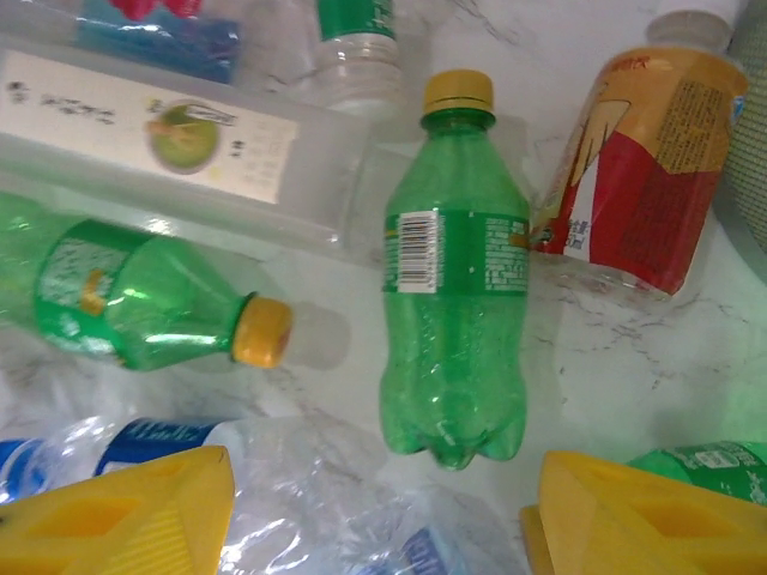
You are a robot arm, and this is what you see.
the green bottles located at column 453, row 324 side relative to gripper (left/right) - Right.
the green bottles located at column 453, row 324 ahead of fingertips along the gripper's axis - 9 centimetres.
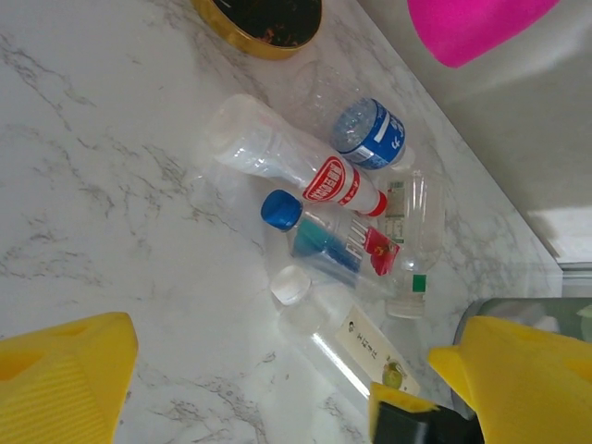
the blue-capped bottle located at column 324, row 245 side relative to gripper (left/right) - Right.
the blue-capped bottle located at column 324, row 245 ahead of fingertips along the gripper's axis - 19 centimetres.
